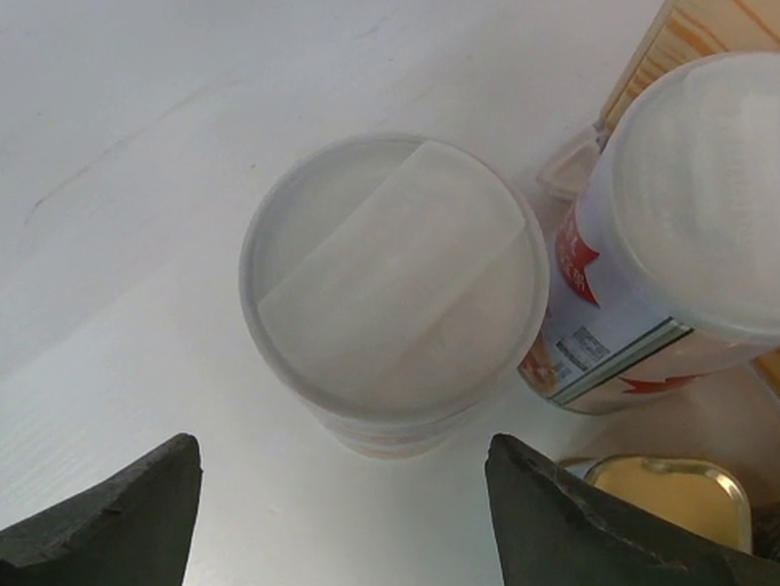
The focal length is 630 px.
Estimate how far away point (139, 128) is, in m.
0.280
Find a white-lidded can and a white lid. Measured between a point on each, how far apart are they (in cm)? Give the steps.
White-lidded can: at (704, 246), depth ≈ 12.9 cm
White lid: at (396, 259), depth ≈ 13.2 cm
Offset across the image ≈ 6.4 cm
Depth offset = 13.2 − 12.9 = 0.3 cm
Distance = √(offset across the image² + depth offset²) = √(6.4² + 0.3²) = 6.4 cm
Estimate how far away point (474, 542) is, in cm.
23.6
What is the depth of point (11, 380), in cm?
25.9
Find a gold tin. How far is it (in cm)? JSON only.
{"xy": [693, 494], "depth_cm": 18.9}
